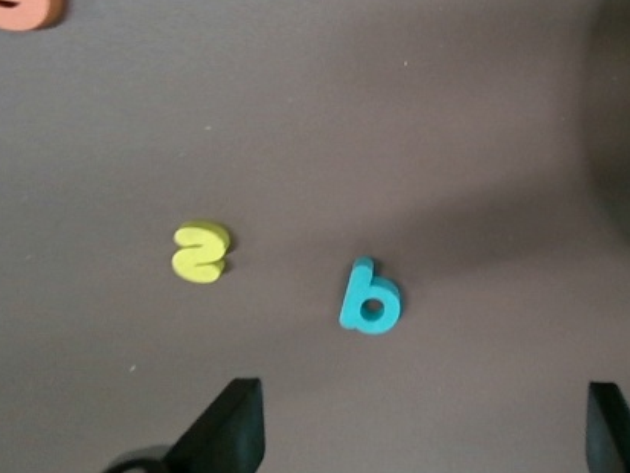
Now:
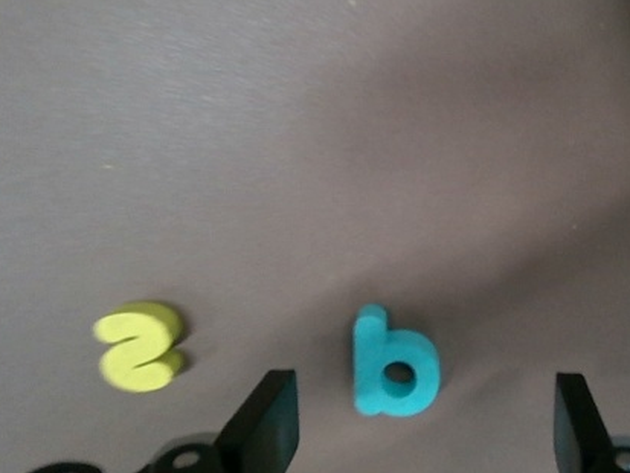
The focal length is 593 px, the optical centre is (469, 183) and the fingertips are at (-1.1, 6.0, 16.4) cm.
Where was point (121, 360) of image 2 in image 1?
[188, 259]
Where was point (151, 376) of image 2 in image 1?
[206, 273]
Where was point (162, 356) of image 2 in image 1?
[215, 261]
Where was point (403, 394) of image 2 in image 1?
[373, 319]
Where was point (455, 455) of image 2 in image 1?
[397, 365]
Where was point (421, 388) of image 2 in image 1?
[386, 317]
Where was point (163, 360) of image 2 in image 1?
[216, 264]
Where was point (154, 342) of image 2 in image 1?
[212, 251]
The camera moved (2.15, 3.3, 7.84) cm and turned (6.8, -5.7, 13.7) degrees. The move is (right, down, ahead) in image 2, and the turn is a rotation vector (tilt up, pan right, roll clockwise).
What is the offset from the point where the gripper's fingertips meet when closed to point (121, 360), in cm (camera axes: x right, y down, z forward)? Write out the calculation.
Same point in image 1: (188, 259)
Lens distortion: small
Without the rotation = (188, 259) rotated by (-6.8, 5.7, -13.7) degrees = (284, 384)
Parallax in x = 284 − 121 = 163 px
Pixels from centre = 284 − 469 = -185 px
Depth = (focal length × move right − pixels from centre × move ahead) ÷ parallax = (593 × 2.15 − (-185) × 7.84) ÷ 163 = (1274.95 − (-1450.4)) ÷ 163 = 2725.35 ÷ 163 = 16.7 cm
Right of the camera ≈ -9.9 cm
Down from the camera ≈ 5.1 cm
Offset = (right, down, depth) − fingertips = (-9.9, 5.1, 16.7) − (-1.1, 6.0, 16.4) = (-8.8, -0.9, 0.3) cm
Between the fingers? no
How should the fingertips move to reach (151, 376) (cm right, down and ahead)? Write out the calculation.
Same point in image 1: (206, 273)
Lens distortion: small
Without the rotation = (206, 273) rotated by (-6.8, 5.7, -13.7) degrees = (303, 395)
Parallax in x = 303 − 151 = 152 px
Pixels from centre = 303 − 469 = -166 px
Depth = (focal length × move right − pixels from centre × move ahead) ÷ parallax = (593 × 2.15 − (-166) × 7.84) ÷ 152 = (1274.95 − (-1301.44)) ÷ 152 = 2576.39 ÷ 152 = 16.9 cm
Right of the camera = (x − centre x) × depth ÷ focal length = (151 − 469) × 16.9 ÷ 593 = -9.1 cm
Down from the camera = (y − centre y) × depth ÷ focal length = (376 − 183) × 16.9 ÷ 593 = 5.5 cm
Offset = (right, down, depth) − fingertips = (-9.1, 5.5, 16.9) − (-1.1, 6.0, 16.4) = (-8.0, -0.5, 0.5) cm
Between the fingers? no
